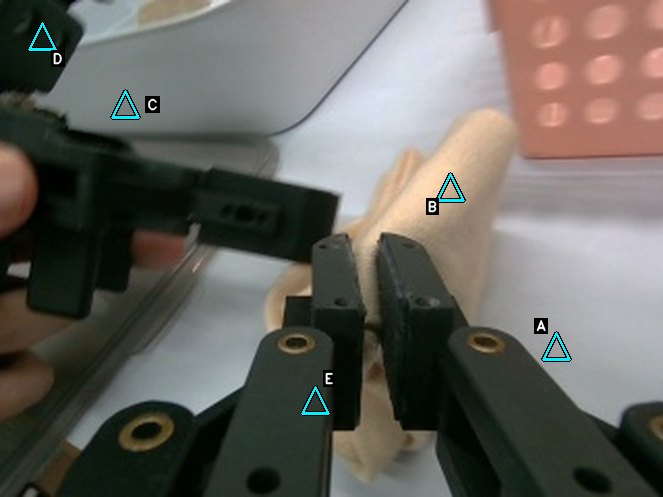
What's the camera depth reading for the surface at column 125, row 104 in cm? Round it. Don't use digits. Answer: Thirty-one centimetres.
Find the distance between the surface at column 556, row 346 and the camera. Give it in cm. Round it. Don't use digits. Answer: Thirteen centimetres.
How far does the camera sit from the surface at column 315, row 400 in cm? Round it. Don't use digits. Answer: Six centimetres.
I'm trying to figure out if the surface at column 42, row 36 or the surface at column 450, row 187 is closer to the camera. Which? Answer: The surface at column 450, row 187.
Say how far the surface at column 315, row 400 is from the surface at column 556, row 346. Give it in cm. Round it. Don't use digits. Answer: Ten centimetres.
